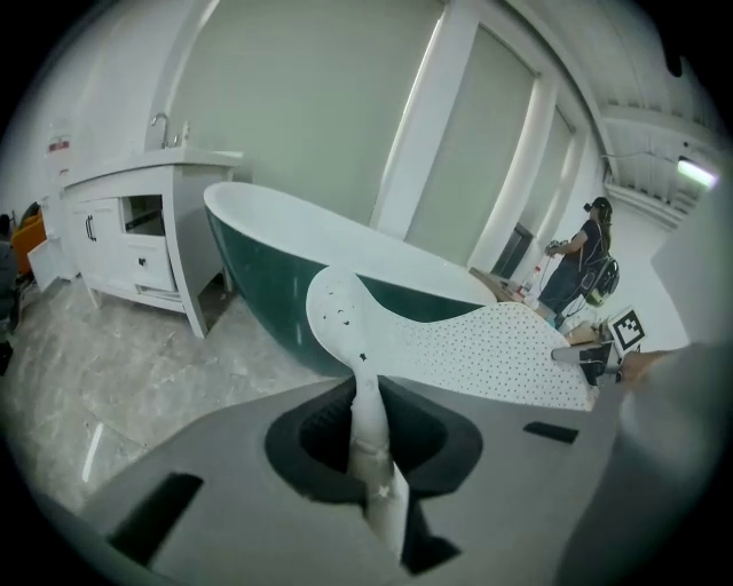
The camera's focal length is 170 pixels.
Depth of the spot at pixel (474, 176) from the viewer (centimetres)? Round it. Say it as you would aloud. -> One hundred six centimetres.
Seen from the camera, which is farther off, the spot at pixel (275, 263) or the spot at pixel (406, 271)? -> The spot at pixel (406, 271).
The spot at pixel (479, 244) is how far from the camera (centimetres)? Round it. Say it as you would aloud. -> One hundred thirty-eight centimetres.
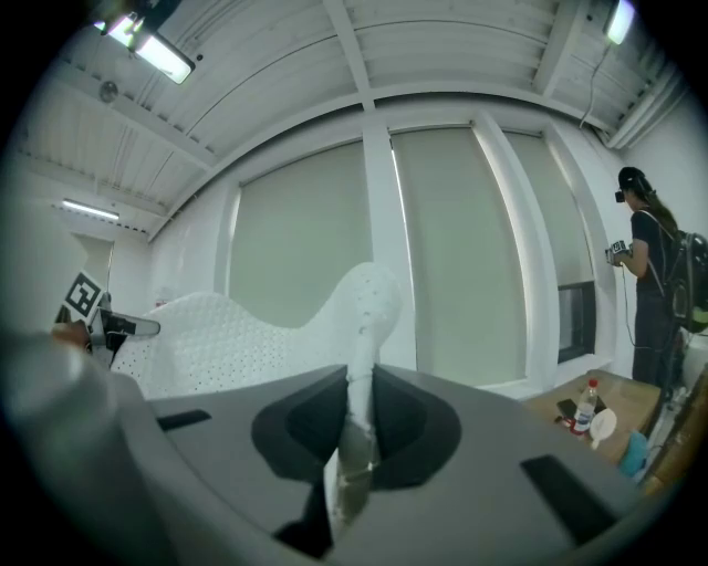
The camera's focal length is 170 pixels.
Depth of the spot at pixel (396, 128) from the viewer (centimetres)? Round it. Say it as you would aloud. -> One hundred seventeen centimetres.
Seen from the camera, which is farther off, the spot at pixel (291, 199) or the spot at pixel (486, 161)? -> The spot at pixel (291, 199).
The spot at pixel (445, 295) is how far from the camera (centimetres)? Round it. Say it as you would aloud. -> One hundred one centimetres.
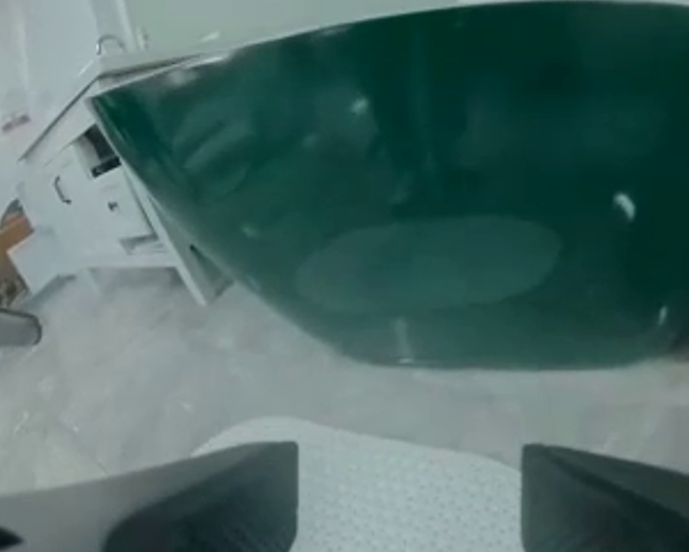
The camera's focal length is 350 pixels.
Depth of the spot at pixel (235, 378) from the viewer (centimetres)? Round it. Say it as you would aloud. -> Seventy-nine centimetres.
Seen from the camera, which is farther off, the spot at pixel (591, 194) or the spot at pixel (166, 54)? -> The spot at pixel (166, 54).
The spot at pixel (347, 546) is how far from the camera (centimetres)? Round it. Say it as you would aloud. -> Forty centimetres.
